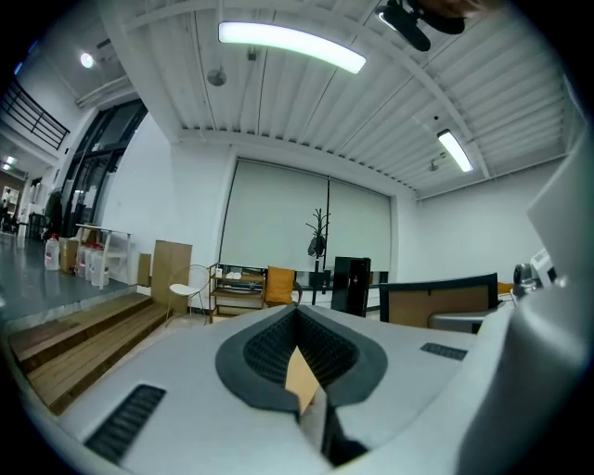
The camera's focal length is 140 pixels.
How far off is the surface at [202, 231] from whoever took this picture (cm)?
185.1 cm

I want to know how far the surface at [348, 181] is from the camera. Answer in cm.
286.9 cm

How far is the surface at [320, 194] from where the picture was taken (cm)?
266.4 cm

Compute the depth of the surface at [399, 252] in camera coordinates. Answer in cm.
287.7 cm

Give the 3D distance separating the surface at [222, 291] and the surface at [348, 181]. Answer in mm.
3141 mm

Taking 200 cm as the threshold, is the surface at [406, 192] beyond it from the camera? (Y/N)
Y

